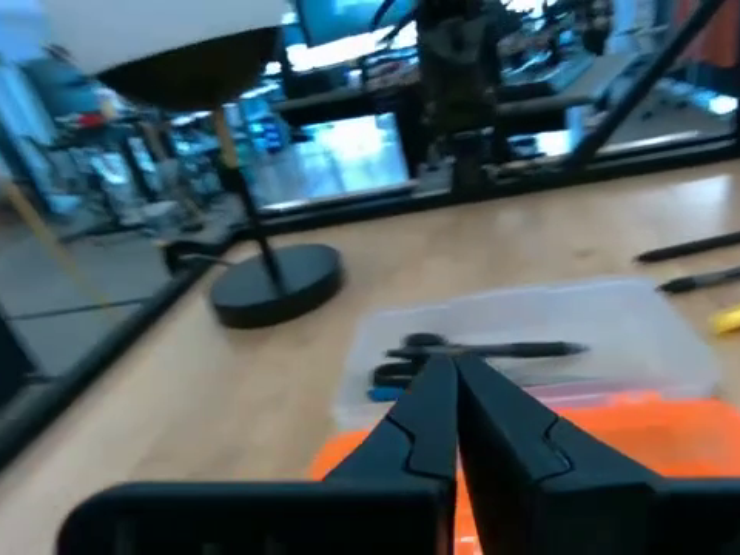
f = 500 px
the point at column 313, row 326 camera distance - 0.48 meters
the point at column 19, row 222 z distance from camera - 4.43 meters
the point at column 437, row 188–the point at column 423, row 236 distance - 0.13 meters
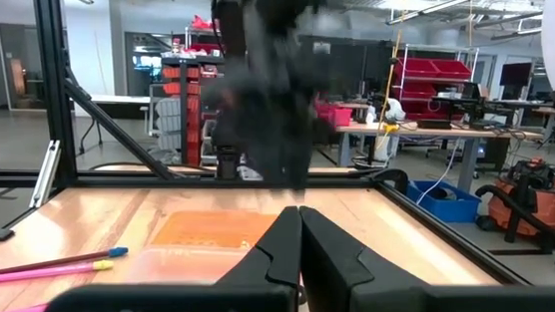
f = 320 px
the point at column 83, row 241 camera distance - 0.47 meters
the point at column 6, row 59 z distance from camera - 4.23 meters
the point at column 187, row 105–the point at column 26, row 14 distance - 3.44 meters
